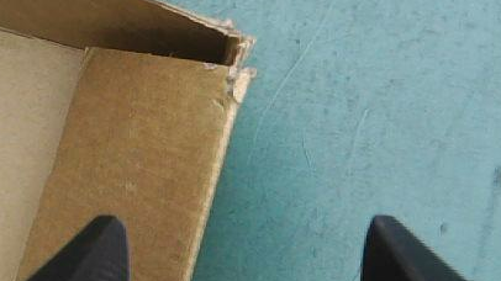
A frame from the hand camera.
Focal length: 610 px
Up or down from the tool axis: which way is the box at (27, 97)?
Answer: down
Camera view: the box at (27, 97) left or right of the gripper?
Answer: left
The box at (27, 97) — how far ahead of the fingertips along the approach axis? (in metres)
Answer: 0.172 metres
